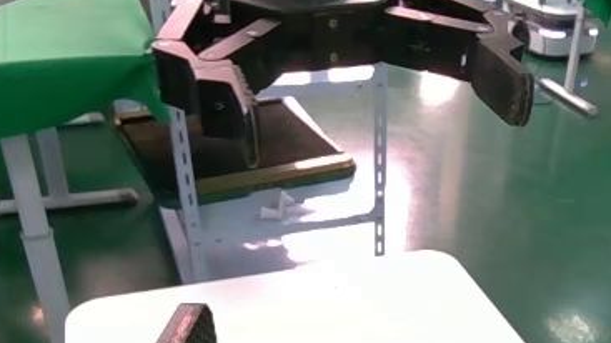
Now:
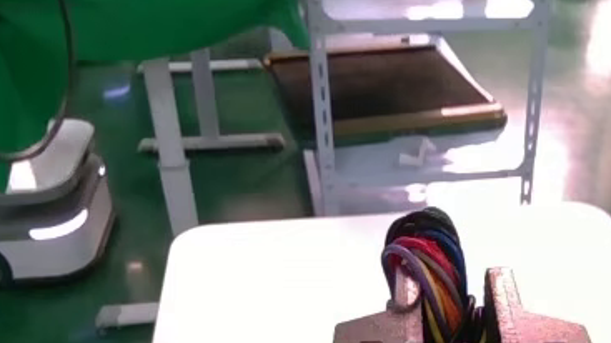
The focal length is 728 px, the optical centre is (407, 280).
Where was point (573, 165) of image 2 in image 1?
[417, 201]
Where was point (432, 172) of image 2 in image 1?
[291, 223]
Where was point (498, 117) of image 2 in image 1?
[348, 166]
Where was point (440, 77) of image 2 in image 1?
[291, 131]
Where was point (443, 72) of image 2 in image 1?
[293, 126]
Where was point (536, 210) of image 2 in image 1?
[393, 259]
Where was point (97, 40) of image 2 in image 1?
out of view
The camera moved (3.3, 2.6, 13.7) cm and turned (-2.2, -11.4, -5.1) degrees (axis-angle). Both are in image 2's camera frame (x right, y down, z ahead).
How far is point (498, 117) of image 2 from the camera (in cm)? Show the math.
Match in image 1: (348, 166)
Lens distortion: small
Corrected for the turn = (348, 166) rotated by (2.2, 11.4, 5.1) degrees = (505, 138)
Parallax in y = 138 - 117 = 21 px
Pixels from centre = 138 - 280 = -142 px
Depth = (focal length * move down - pixels from centre * move ahead) / parallax = (728 * 2.6 - (-142) * 13.7) / 21 = (1892.8 - (-1945.4)) / 21 = 3838.2 / 21 = 182.8 cm
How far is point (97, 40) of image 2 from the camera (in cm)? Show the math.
Match in image 1: out of view, so can't triangulate
Depth: about 130.5 cm
